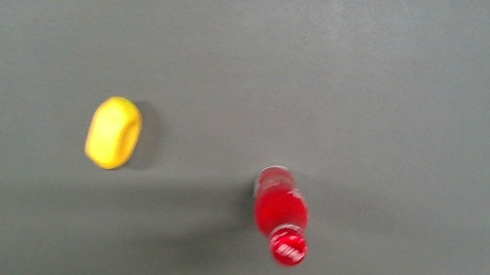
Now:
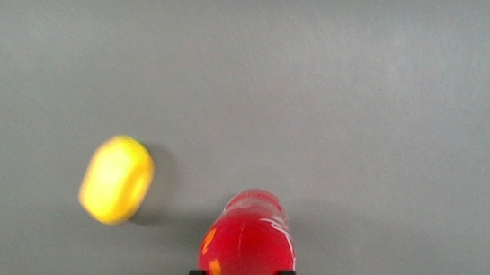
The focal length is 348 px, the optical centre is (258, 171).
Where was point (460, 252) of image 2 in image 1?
[388, 174]
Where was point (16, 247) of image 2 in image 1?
[29, 196]
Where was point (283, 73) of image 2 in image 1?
[244, 37]
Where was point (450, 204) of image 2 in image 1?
[380, 137]
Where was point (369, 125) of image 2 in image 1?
[315, 77]
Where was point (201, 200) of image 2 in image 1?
[184, 146]
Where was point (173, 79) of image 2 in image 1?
[152, 45]
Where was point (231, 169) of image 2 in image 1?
[206, 119]
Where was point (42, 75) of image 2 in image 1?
[35, 46]
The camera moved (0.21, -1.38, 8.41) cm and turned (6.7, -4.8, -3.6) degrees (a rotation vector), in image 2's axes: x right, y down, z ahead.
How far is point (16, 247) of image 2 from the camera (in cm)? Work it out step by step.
In image 1: (29, 196)
Lens distortion: small
With the camera's turn undone = (29, 196) rotated by (-6.7, 4.8, 3.6) degrees = (64, 222)
Shift in x = 64 − 16 = 48 px
Pixels from centre = 64 − 258 = -194 px
Depth = (focal length × move right − pixels from centre × move ahead) ÷ shift = (348 × 0.21 − (-194) × 8.41) ÷ 48 = (73.08 − (-1631.54)) ÷ 48 = 1704.62 ÷ 48 = 35.5 cm
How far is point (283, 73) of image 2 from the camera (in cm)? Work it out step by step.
In image 1: (244, 37)
Lens distortion: small
With the camera's turn undone = (244, 37) rotated by (-6.7, 4.8, 3.6) degrees = (280, 82)
Shift in y = 82 − 73 = 9 px, too small to triangulate
Estimated depth ≈ 32.6 cm
